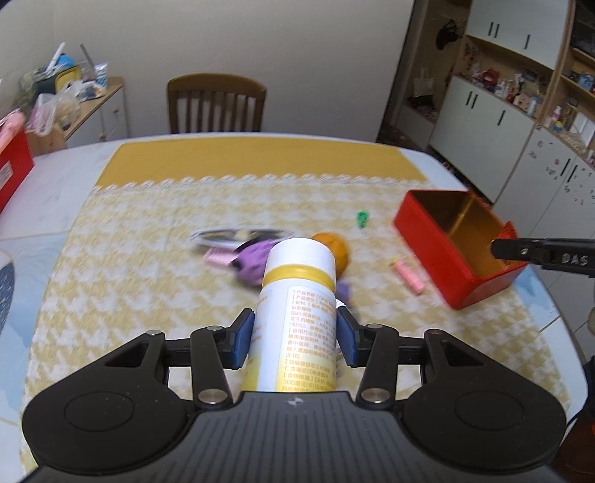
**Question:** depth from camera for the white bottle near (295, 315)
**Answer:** 12.4 cm.

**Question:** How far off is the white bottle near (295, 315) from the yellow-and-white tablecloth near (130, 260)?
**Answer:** 27.6 cm.

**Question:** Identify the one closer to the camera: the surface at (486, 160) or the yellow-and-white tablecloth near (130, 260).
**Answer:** The yellow-and-white tablecloth near (130, 260).

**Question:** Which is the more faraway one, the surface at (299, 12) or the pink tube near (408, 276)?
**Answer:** The surface at (299, 12).

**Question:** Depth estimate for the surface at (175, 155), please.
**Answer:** 49.1 cm.

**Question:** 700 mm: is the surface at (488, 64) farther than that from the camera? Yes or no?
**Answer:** Yes.

